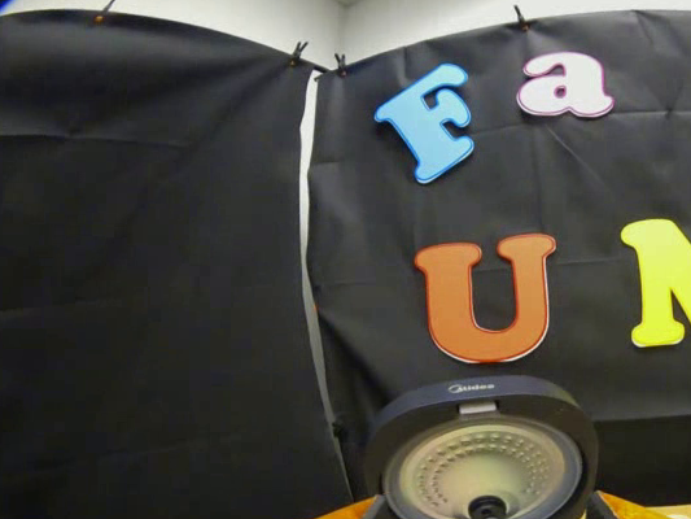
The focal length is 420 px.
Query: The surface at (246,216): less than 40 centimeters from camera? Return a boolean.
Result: False
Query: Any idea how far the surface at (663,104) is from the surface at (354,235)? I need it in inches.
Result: 31.9
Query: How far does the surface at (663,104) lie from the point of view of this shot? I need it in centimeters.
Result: 65.8
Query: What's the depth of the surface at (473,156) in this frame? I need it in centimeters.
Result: 89.9
